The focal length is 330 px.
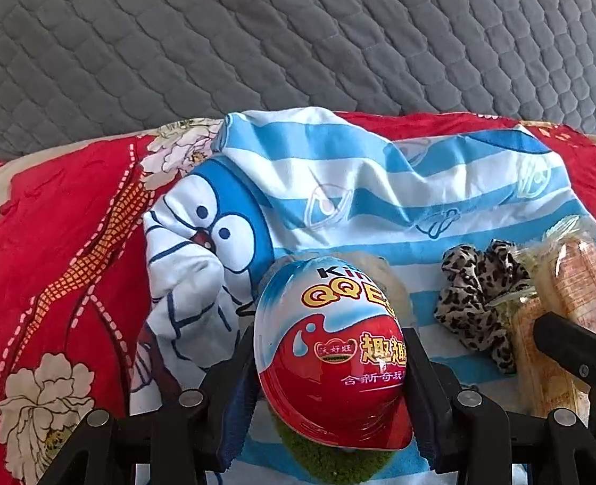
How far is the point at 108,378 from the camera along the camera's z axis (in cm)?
15.3

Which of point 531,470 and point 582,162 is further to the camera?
point 582,162

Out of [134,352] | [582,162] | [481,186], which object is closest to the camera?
[134,352]

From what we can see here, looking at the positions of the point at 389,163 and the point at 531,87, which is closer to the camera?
the point at 389,163

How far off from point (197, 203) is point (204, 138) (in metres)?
0.174

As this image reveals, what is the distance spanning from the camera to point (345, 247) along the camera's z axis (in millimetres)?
218

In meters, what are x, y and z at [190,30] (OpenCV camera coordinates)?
(-0.142, -0.265, 0.336)

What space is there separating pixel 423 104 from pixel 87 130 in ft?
1.608

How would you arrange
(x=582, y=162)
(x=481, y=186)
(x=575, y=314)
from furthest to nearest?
1. (x=582, y=162)
2. (x=481, y=186)
3. (x=575, y=314)

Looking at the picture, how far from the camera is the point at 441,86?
414 mm

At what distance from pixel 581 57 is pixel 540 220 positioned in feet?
1.677

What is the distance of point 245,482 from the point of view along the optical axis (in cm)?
11.4

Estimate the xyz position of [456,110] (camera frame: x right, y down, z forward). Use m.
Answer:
(0.239, -0.207, 0.436)

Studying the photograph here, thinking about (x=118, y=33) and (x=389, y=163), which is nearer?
(x=389, y=163)

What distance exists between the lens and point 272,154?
0.180m

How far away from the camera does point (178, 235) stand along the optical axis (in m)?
0.167

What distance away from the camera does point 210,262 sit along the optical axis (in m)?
0.152

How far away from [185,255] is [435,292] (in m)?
0.147

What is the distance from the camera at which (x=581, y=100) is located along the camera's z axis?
42.5cm

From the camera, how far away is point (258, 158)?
177 millimetres

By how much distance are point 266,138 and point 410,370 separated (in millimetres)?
142

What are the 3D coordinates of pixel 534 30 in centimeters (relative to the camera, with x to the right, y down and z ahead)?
(37.7, -36.1, 35.3)
